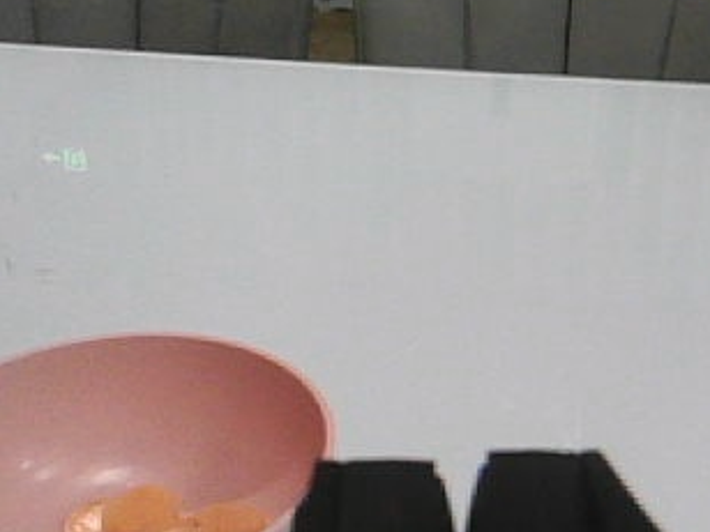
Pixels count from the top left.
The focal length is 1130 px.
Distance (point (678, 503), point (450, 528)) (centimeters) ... 33.8
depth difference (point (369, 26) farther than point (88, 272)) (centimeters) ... 65.6
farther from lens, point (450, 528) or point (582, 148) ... point (582, 148)
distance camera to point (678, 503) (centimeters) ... 41.4
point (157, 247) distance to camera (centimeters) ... 60.9
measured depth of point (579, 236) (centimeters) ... 62.1
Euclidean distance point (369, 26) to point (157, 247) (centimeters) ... 69.0
